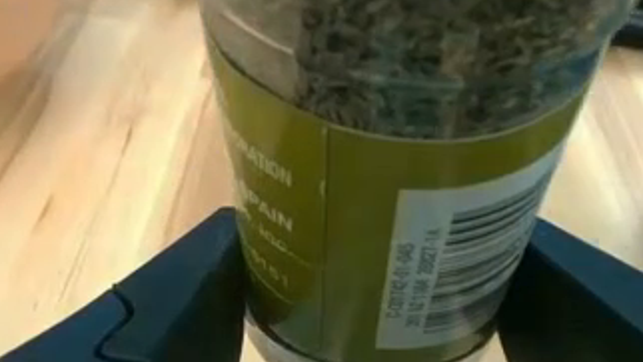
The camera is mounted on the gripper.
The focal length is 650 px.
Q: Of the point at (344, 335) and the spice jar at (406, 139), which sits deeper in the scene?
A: point at (344, 335)
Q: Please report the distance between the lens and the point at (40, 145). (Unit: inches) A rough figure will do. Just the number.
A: 12
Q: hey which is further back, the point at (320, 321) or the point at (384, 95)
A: point at (320, 321)
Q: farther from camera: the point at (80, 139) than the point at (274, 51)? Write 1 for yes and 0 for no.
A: 1
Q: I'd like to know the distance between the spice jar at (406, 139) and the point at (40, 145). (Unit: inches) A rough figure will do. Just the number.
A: 11
